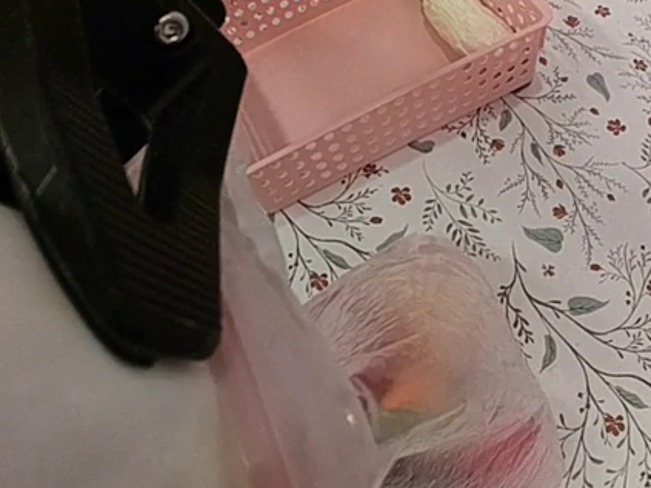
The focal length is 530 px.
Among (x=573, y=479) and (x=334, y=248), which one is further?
(x=334, y=248)

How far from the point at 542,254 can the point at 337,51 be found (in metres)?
0.273

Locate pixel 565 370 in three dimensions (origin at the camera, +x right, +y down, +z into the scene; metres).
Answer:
(0.172, 0.090, 0.343)

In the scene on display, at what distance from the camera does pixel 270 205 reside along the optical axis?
1.396 ft

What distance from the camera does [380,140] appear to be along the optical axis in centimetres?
40.9

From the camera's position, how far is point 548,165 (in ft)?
1.318

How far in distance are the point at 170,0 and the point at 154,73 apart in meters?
0.014

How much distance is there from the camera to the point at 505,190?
0.403 metres

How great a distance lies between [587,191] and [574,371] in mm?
143

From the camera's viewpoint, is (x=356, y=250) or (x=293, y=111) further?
(x=293, y=111)

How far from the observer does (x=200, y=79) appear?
0.088 m

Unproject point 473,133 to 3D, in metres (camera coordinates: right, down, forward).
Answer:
(0.126, -0.093, 0.429)

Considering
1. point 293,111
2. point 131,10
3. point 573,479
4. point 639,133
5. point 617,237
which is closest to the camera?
point 131,10

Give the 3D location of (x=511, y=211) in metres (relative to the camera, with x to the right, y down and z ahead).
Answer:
(0.147, -0.025, 0.396)

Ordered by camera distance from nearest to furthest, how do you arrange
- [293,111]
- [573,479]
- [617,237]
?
[573,479] → [617,237] → [293,111]

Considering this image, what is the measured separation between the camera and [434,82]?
0.365 m

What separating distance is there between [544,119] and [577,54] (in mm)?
87

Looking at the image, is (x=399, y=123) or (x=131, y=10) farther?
(x=399, y=123)

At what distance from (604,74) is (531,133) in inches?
3.98

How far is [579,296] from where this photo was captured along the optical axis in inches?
14.13

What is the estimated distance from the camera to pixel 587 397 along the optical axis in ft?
1.087

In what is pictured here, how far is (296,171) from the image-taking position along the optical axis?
0.397 metres

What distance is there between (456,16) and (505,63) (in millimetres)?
69
